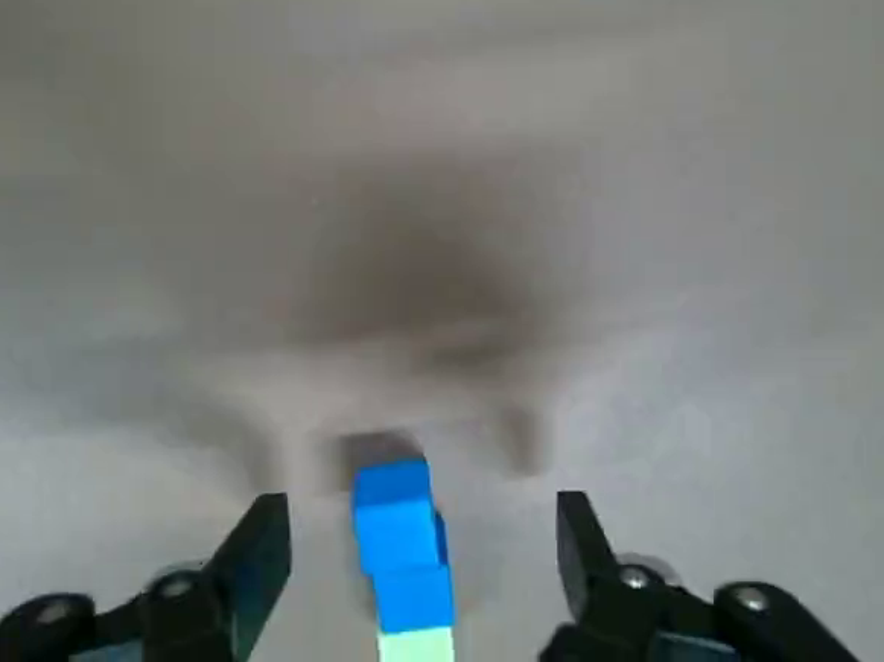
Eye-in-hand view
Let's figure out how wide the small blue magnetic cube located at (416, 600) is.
~0.8 inches
